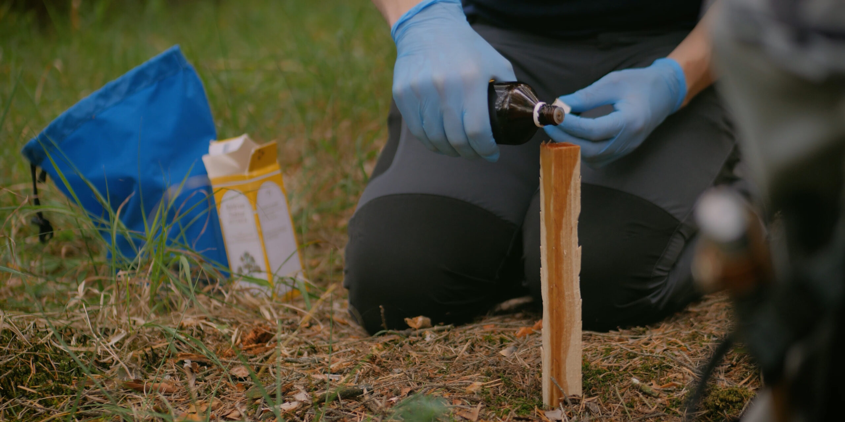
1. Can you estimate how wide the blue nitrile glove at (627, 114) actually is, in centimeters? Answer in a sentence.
The real-world width of the blue nitrile glove at (627, 114) is close to 8.9 cm.
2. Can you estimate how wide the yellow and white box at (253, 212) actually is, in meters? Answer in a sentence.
The yellow and white box at (253, 212) has a width of 0.095 m.
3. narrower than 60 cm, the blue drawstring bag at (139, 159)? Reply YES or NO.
YES
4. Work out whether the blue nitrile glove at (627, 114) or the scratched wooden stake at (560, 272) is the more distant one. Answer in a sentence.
Given the blue nitrile glove at (627, 114) and the scratched wooden stake at (560, 272), the farther one from the lens is the blue nitrile glove.
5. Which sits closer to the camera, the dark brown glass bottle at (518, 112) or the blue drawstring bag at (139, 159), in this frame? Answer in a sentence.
In this photo, of the dark brown glass bottle at (518, 112) and the blue drawstring bag at (139, 159), the one closer to the camera is the dark brown glass bottle.
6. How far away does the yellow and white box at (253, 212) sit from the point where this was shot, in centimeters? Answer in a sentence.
The range from the camera to the yellow and white box at (253, 212) is 109.3 cm.
